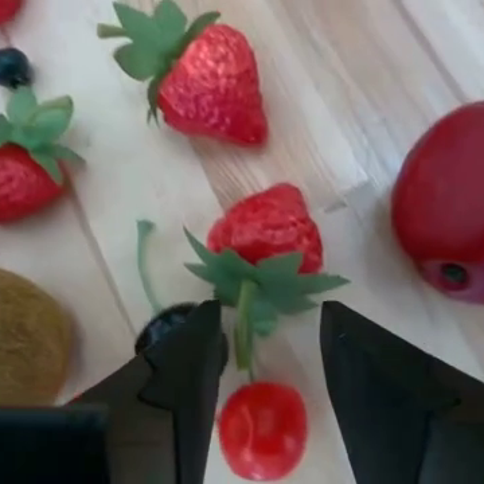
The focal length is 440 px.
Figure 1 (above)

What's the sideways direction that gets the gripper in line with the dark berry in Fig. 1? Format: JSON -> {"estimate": "left"}
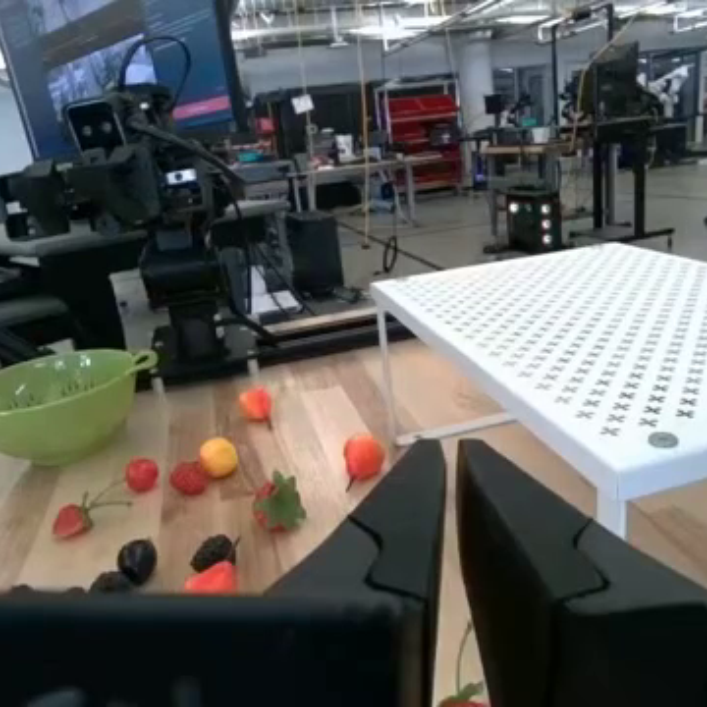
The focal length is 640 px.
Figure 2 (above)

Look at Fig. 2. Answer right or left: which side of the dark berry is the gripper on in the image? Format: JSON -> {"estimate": "right"}
